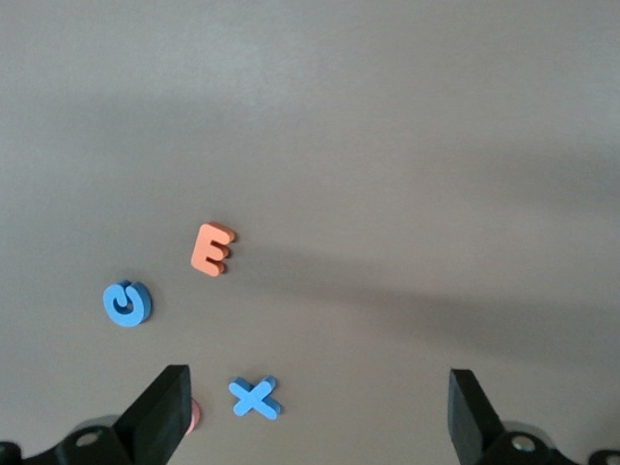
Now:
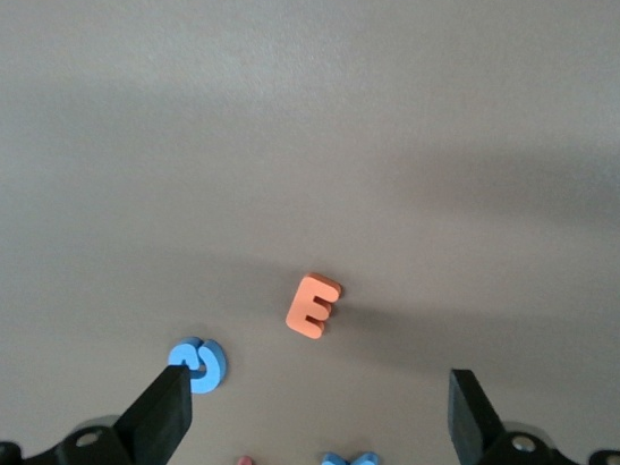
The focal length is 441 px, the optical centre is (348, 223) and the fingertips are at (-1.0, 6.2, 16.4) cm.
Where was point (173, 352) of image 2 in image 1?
[106, 292]
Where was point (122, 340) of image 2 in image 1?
[67, 285]
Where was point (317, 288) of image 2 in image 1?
[213, 233]
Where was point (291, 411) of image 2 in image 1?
[203, 340]
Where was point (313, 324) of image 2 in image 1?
[212, 264]
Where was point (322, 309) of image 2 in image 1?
[218, 251]
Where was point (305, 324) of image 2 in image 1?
[206, 264]
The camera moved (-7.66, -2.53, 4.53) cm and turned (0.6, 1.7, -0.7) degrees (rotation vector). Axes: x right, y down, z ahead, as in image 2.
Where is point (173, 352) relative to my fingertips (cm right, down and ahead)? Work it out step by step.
In image 1: (106, 292)
Lens distortion: small
Without the rotation = (106, 292) rotated by (-0.6, -1.7, 0.7) degrees = (87, 295)
Shift in x = 87 - 173 = -86 px
Pixels from centre = 87 - 348 = -261 px
Depth = (focal length * move right - pixels from centre * move ahead) / shift = (441 * (-7.66) - (-261) * 4.53) / (-86) = (-3378.06 - (-1182.33)) / (-86) = -2195.73 / (-86) = 25.5 cm
Right of the camera = (x - centre x) * depth / focal length = (173 - 348) * 25.5 / 441 = -10.1 cm
Down from the camera = (y - centre y) * depth / focal length = (352 - 223) * 25.5 / 441 = 7.5 cm
Offset = (right, down, depth) - fingertips = (-10.1, 7.5, 25.5) - (-1.0, 6.2, 16.4) = (-9.1, 1.3, 9.1) cm
Between the fingers? no
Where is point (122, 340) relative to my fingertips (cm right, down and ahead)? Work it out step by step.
In image 1: (67, 285)
Lens distortion: small
Without the rotation = (67, 285) rotated by (-0.6, -1.7, 0.7) degrees = (47, 287)
Shift in x = 47 - 122 = -75 px
Pixels from centre = 47 - 348 = -301 px
Depth = (focal length * move right - pixels from centre * move ahead) / shift = (441 * (-7.66) - (-301) * 4.53) / (-75) = (-3378.06 - (-1363.53)) / (-75) = -2014.53 / (-75) = 26.9 cm
Right of the camera = (x - centre x) * depth / focal length = (122 - 348) * 26.9 / 441 = -13.8 cm
Down from the camera = (y - centre y) * depth / focal length = (340 - 223) * 26.9 / 441 = 7.1 cm
Offset = (right, down, depth) - fingertips = (-13.8, 7.1, 26.9) - (-1.0, 6.2, 16.4) = (-12.8, 0.9, 10.5) cm
Between the fingers? no
